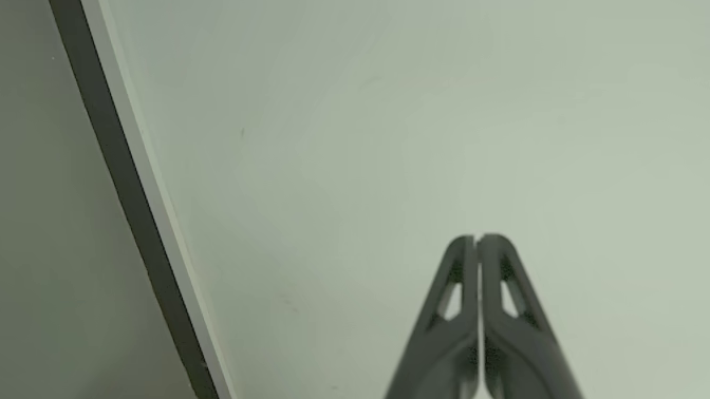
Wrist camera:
In the depth comparison of point [313, 300] and point [319, 154], the closer one is point [319, 154].
The distance between the camera and point [34, 278] comes out to 66.1 cm.
From the camera's viewpoint, the closer of point [642, 335] and point [6, 120] is point [6, 120].
Point [706, 68] lies at roughly 53.0 cm from the camera.
From the look of it, point [620, 219] is 64.4 cm from the camera.
